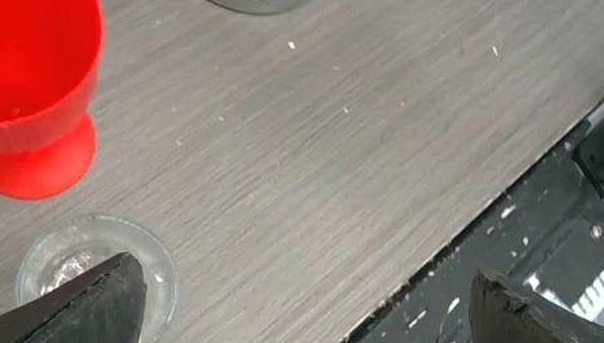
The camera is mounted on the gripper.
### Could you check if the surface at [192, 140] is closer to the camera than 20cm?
no

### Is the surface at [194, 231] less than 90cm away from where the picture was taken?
yes

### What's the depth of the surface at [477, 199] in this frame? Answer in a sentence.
In this image, the depth of the surface at [477, 199] is roughly 46.6cm.

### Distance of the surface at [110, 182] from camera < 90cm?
yes

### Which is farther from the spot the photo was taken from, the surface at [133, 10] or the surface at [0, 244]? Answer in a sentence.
When the surface at [133, 10] and the surface at [0, 244] are compared by camera distance, the farther is the surface at [133, 10].

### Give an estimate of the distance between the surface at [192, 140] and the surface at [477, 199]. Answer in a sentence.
In the real scene, the surface at [192, 140] and the surface at [477, 199] are separated by 22.9cm, point to point.

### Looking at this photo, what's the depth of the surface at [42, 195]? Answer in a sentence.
By my estimate, the surface at [42, 195] is 35.8cm from the camera.

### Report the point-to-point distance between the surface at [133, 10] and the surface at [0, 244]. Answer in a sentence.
The straight-line distance between the surface at [133, 10] and the surface at [0, 244] is 17.5cm.

